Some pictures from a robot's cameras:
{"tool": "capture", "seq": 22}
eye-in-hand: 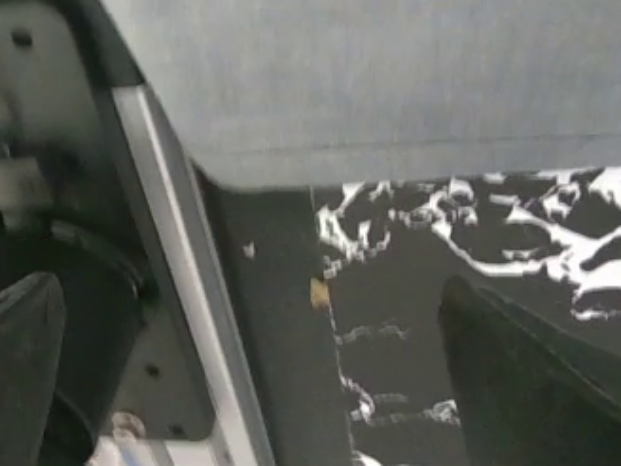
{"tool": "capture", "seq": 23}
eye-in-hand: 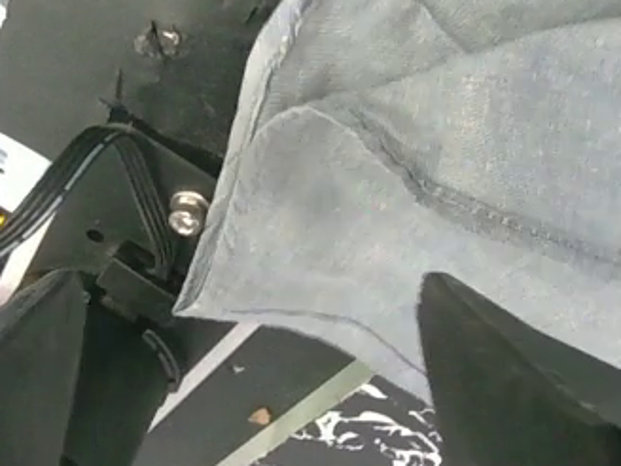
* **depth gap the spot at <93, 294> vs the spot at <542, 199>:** 55mm.
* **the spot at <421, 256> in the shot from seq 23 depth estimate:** 220mm.
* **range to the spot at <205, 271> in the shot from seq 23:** 238mm.
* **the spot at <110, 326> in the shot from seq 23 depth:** 246mm.
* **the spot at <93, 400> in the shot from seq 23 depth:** 230mm.
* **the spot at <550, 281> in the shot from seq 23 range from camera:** 214mm.
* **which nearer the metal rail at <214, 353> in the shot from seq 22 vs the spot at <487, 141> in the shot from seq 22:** The spot at <487, 141> in the shot from seq 22.
